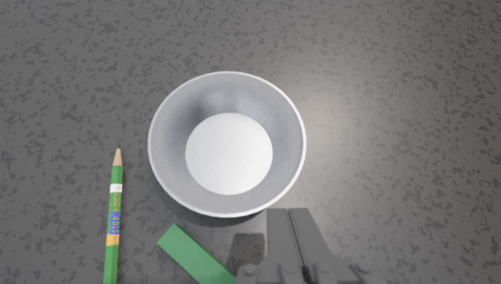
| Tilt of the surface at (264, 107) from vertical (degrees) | 35 |
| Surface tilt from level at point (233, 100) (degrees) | 51 |
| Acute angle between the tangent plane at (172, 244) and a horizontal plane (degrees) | 0 |
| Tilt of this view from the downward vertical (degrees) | 23 |
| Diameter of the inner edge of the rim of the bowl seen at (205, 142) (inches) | 5 |
